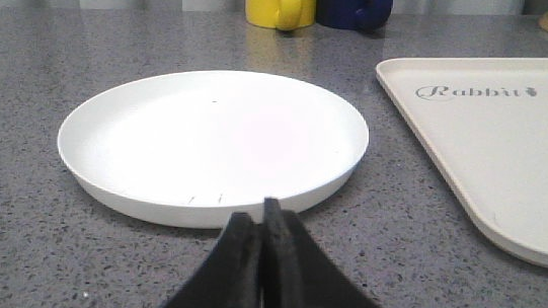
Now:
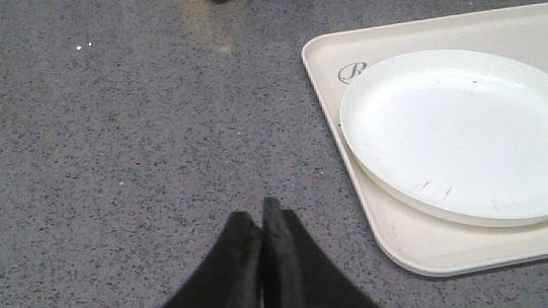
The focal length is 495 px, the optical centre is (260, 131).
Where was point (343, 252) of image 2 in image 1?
[429, 236]
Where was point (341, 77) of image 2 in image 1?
[420, 94]
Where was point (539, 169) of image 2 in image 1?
out of view
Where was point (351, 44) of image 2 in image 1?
[429, 73]
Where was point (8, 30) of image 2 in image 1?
[76, 34]
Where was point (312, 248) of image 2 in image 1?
on the gripper
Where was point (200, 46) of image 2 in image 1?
[265, 61]
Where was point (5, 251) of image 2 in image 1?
[18, 184]
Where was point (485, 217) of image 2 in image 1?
out of view
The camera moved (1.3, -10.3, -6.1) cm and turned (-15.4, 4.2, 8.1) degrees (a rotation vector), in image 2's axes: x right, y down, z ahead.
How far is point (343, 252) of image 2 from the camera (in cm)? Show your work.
Same point in image 1: (429, 236)
Lens distortion: small
Corrected for the turn = (429, 236) rotated by (15.4, -4.2, -8.1) degrees = (391, 80)
Parallax in y = 80 - 252 = -172 px
Pixels from centre = 80 - 131 = -51 px
Depth = (focal length * move down - pixels from centre * move ahead) / parallax = (495 * (-10.3) - (-51) * (-6.1)) / (-172) = (-5098.5 - 311.1) / (-172) = -5409.6 / (-172) = 31.5 cm
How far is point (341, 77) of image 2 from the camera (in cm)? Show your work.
Same point in image 1: (420, 94)
Lens distortion: small
Corrected for the turn = (420, 94) rotated by (15.4, -4.2, -8.1) degrees = (373, -65)
Parallax in y = -65 - 77 = -142 px
Pixels from centre = -65 - 131 = -196 px
Depth = (focal length * move down - pixels from centre * move ahead) / parallax = (495 * (-10.3) - (-196) * (-6.1)) / (-142) = (-5098.5 - 1195.6) / (-142) = -6294.1 / (-142) = 44.3 cm
